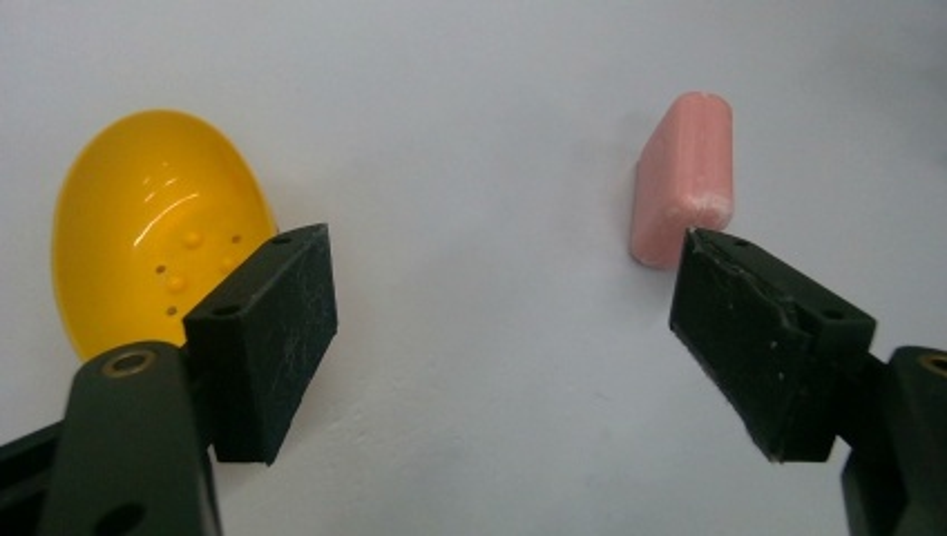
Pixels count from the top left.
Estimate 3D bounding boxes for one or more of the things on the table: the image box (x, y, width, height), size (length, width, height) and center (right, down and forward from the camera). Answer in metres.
1. pink soap bar: [630, 92, 103, 176], [0.074, 0.030, 0.054], [0.099, -0.040, 0.241] m

